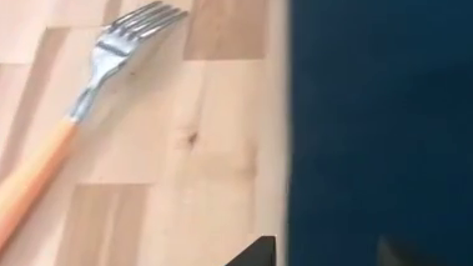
Work out how far left or right the fork seen at x=51, y=167 is from the claw. Measure in inches. Answer: 5.0 inches to the left
What's the z-distance of the fork seen at x=51, y=167 from the camera in inches? Answer: 7.8 inches
